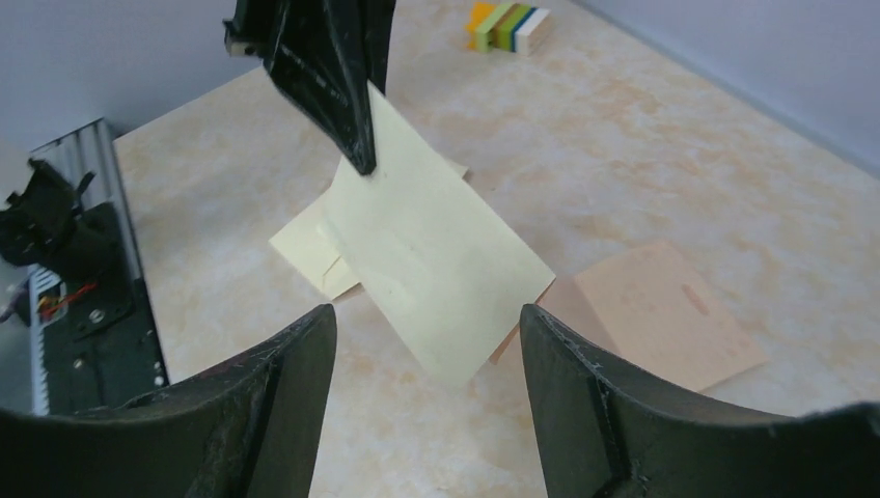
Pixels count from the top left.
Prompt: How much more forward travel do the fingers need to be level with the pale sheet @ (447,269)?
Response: roughly 54 millimeters

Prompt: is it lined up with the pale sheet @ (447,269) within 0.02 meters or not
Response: no

